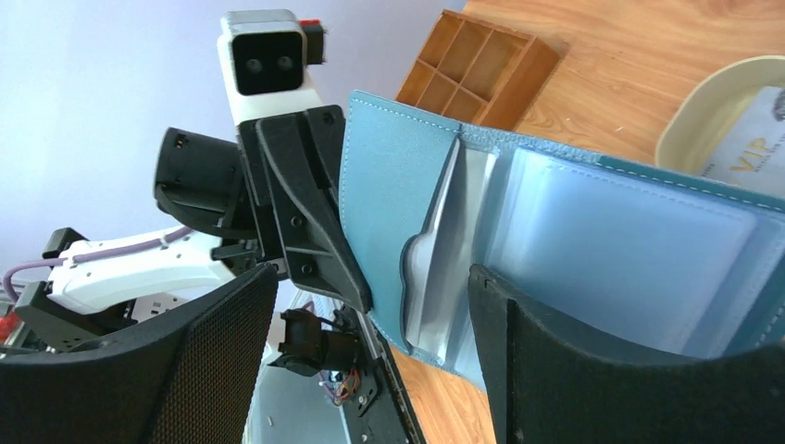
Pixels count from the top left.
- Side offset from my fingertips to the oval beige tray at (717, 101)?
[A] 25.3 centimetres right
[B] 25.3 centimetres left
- [A]
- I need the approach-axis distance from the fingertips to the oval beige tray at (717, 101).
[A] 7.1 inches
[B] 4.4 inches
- [A]
